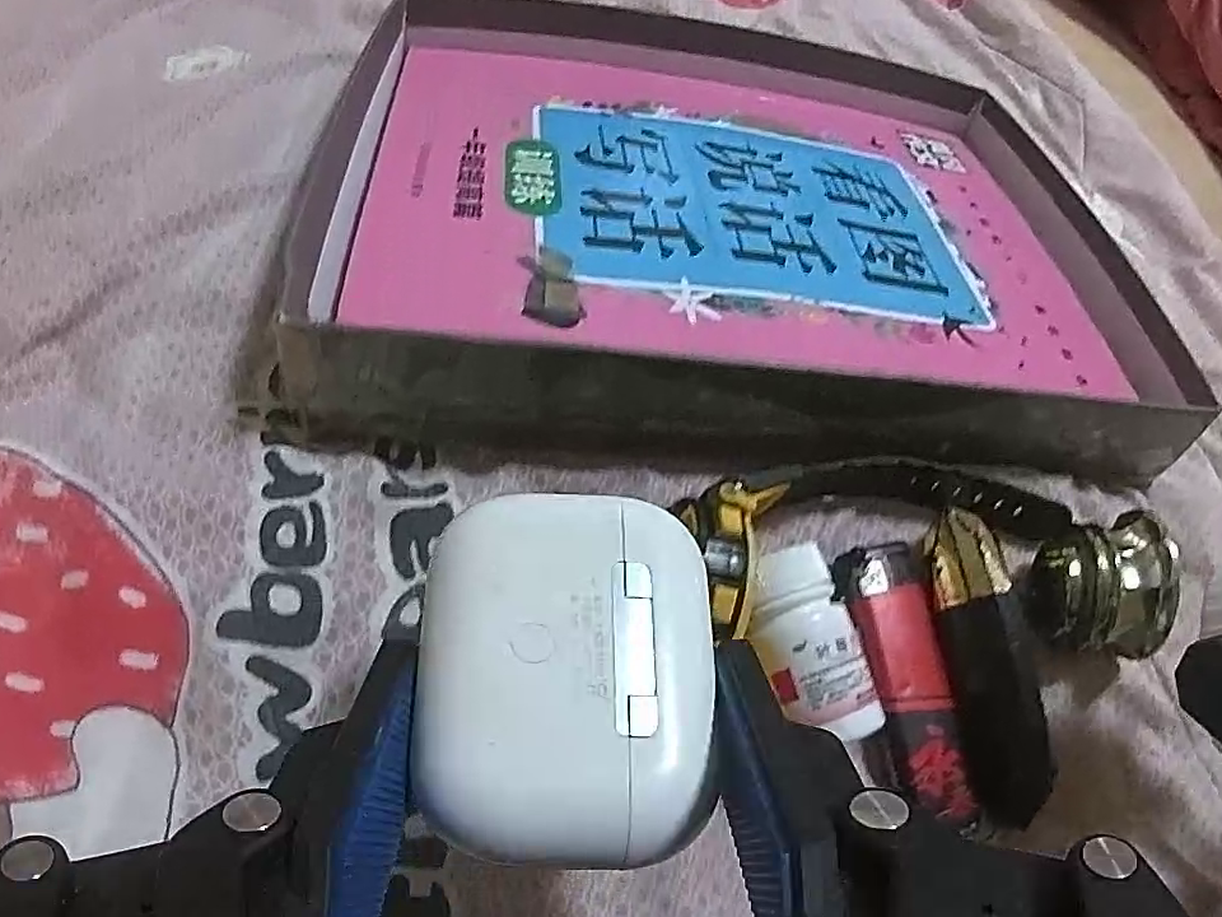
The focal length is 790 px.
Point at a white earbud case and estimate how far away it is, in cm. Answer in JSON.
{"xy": [561, 738], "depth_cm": 9.8}
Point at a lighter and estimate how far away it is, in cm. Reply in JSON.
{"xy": [985, 645], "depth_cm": 17.2}
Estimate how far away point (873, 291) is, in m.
0.255
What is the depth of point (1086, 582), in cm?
17.1
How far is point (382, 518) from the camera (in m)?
0.177
